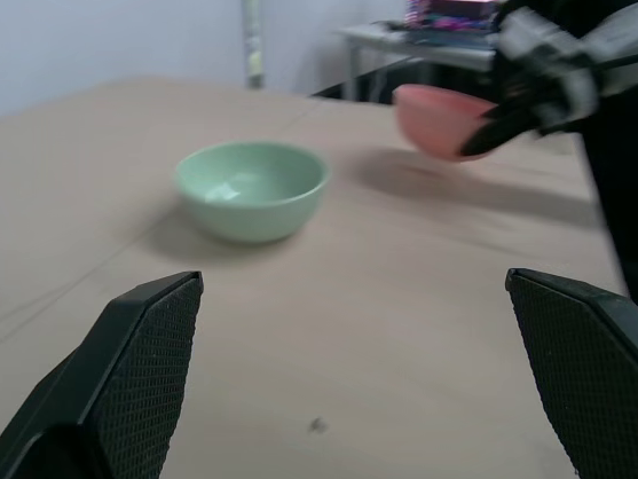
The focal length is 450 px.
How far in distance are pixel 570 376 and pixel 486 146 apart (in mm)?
402

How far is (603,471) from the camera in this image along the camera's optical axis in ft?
0.227

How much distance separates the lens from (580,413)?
0.248 ft

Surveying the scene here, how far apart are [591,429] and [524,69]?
41.6 centimetres

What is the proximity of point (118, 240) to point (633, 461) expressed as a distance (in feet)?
1.316

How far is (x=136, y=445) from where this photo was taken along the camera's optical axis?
0.218ft

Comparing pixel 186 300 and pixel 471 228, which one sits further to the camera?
pixel 471 228

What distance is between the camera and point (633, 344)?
6.6 cm

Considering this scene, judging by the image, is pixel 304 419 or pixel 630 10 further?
pixel 630 10

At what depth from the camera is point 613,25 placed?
16.04 inches

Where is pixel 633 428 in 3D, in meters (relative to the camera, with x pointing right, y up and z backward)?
(0.045, -0.027, -0.063)

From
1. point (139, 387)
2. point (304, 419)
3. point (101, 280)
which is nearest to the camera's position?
point (139, 387)

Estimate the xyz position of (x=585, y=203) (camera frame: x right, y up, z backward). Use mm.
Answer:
(280, 38, -474)

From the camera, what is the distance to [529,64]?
0.408 metres

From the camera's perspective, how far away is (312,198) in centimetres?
36.6

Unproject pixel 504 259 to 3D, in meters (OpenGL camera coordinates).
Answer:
(0.158, -0.017, -0.385)

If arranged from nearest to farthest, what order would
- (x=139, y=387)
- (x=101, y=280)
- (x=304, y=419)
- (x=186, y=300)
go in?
(x=139, y=387)
(x=186, y=300)
(x=304, y=419)
(x=101, y=280)

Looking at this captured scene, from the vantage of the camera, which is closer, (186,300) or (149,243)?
(186,300)

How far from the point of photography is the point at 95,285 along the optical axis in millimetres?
344

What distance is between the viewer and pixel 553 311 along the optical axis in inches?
3.35

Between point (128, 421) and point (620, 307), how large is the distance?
0.260ft
